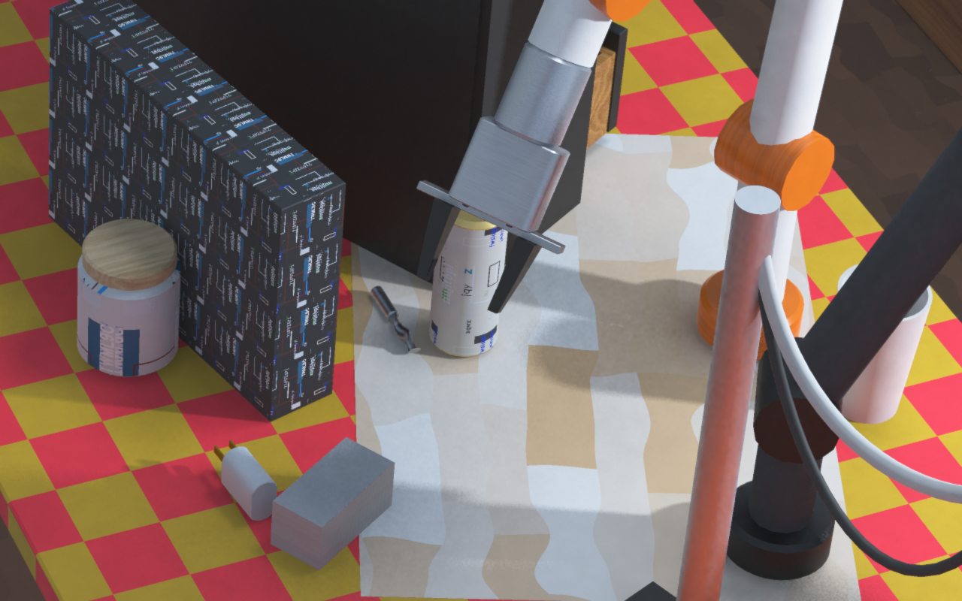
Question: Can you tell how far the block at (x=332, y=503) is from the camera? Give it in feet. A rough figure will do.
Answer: 9 feet

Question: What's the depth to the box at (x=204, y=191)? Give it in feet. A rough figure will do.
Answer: 10 feet

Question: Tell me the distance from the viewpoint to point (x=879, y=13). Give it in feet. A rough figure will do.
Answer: 16 feet

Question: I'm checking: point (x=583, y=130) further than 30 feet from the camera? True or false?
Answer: false

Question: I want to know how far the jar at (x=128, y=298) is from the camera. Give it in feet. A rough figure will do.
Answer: 10 feet

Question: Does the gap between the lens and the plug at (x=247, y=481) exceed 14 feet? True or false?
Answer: false

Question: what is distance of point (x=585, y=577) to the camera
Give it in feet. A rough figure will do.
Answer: 9 feet

